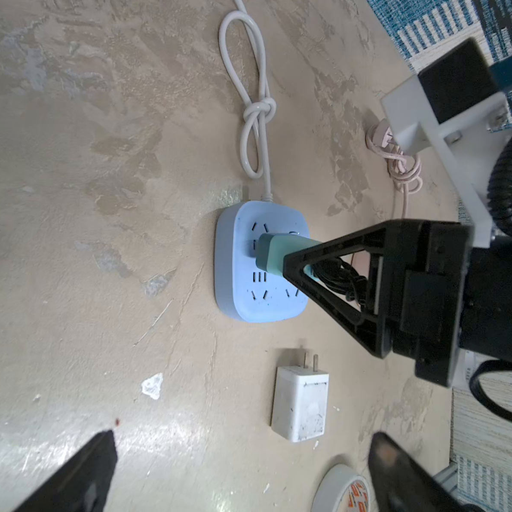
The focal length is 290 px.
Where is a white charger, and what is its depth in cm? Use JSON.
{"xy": [301, 409], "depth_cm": 27.3}
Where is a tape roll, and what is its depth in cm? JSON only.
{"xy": [339, 491], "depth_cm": 32.3}
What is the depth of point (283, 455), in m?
0.30
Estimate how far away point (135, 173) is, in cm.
21.1
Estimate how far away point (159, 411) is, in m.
0.22
